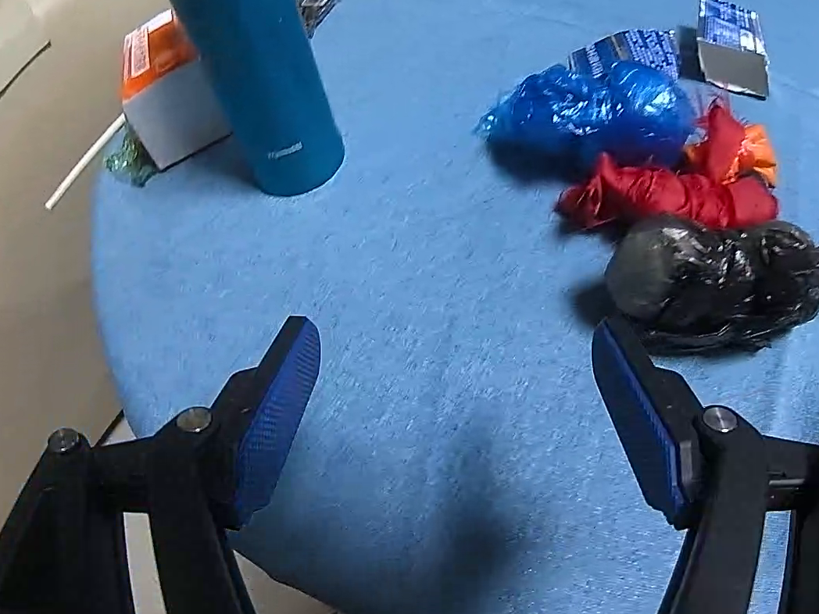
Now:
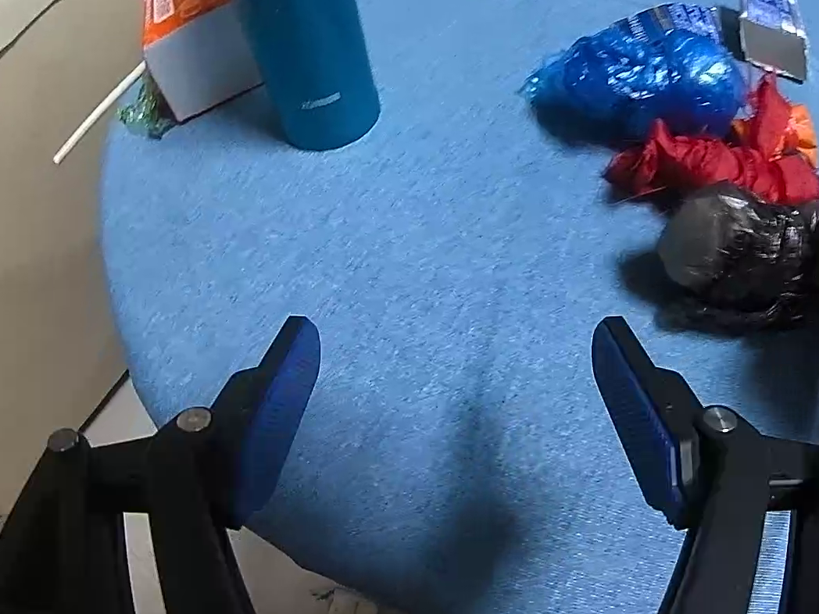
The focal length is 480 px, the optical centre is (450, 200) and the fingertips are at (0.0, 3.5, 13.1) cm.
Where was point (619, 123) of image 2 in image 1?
[570, 156]
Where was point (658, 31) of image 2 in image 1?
[611, 61]
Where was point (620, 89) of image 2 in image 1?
[565, 126]
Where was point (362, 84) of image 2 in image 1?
[325, 131]
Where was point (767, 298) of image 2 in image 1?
[718, 321]
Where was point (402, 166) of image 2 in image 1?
[364, 209]
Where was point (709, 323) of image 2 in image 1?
[659, 346]
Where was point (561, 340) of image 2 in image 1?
[510, 369]
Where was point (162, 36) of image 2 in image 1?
[139, 90]
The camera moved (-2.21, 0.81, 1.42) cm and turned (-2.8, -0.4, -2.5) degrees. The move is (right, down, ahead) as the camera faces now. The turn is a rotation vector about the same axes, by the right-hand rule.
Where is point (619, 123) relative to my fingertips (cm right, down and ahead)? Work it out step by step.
Match in image 1: (570, 156)
Lens distortion: too large to triangulate
Estimated depth ≈ 24.0 cm
Right of the camera ≈ 8.9 cm
Down from the camera ≈ -4.1 cm
Offset = (right, down, depth) − fingertips = (8.9, -4.1, 24.0) − (0.0, 3.5, 13.1) = (8.9, -7.6, 10.9) cm
Between the fingers? no
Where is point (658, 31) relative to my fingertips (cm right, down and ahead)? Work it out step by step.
Match in image 1: (611, 61)
Lens distortion: too large to triangulate
Estimated depth ≈ 29.7 cm
Right of the camera ≈ 14.5 cm
Down from the camera ≈ -11.8 cm
Offset = (right, down, depth) − fingertips = (14.5, -11.8, 29.7) − (0.0, 3.5, 13.1) = (14.5, -15.3, 16.6) cm
Between the fingers? no
